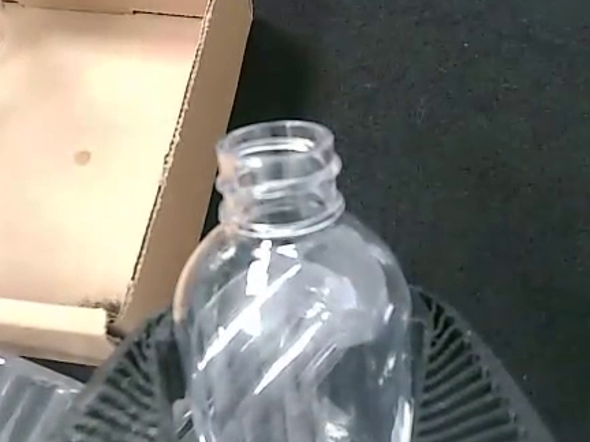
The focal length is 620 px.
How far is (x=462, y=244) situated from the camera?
0.665ft

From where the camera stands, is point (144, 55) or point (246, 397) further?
point (144, 55)

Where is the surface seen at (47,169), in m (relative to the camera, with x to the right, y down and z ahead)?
(-0.090, -0.019, 0.233)

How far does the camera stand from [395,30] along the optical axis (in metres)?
0.241

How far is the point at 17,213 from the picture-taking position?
0.744ft

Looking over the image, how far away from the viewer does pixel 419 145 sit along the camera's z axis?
8.64 inches

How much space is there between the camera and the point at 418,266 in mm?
201

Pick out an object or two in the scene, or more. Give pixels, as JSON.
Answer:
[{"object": "uncapped clear bottle", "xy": [290, 311]}]

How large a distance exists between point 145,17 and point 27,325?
0.151 metres

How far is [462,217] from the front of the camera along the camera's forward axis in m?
0.206

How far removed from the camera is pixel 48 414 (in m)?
0.180

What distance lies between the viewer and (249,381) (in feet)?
0.375

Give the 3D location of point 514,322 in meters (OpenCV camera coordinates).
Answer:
(0.069, 0.032, 0.190)

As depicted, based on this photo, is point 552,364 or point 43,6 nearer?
point 552,364

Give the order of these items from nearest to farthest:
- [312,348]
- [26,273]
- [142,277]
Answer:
[312,348]
[142,277]
[26,273]

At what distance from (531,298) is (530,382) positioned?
2.7cm

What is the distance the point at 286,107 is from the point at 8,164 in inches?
4.10
